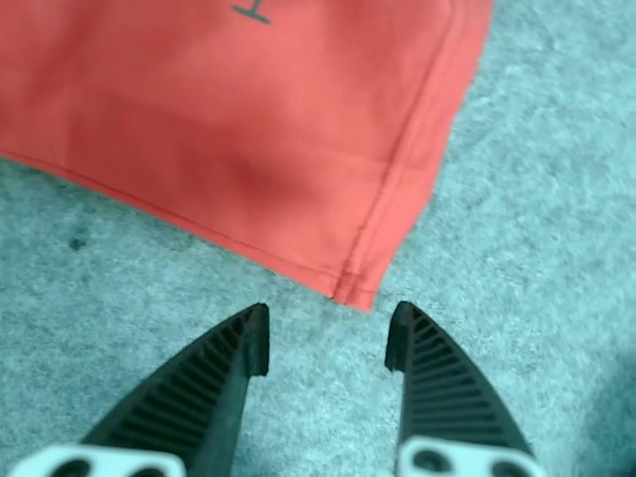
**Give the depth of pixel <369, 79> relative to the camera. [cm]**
18.8 centimeters.

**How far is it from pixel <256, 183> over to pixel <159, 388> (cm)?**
11.0 centimeters.

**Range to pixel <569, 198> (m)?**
0.208 meters.

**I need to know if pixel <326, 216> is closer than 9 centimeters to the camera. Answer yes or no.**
No.

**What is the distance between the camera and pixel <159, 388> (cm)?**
9.2 centimeters.

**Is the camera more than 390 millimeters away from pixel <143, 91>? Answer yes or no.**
No.

